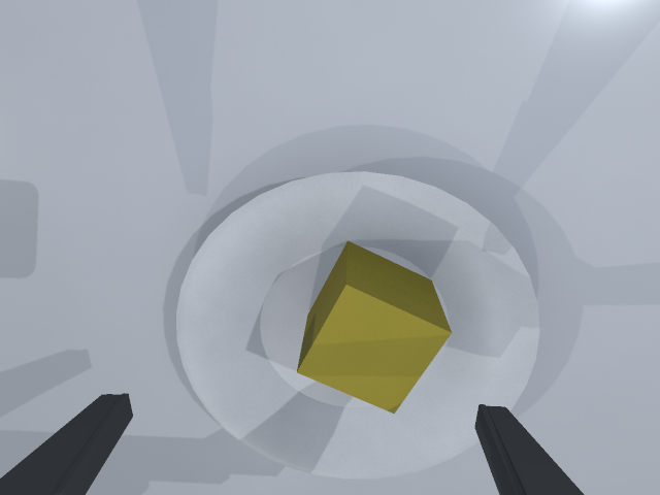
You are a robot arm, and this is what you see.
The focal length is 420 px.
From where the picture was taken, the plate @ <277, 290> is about 18 cm away.
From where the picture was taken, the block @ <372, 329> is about 14 cm away.
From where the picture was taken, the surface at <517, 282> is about 16 cm away.
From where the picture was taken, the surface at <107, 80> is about 15 cm away.
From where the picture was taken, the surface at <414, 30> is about 14 cm away.
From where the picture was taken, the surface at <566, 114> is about 15 cm away.
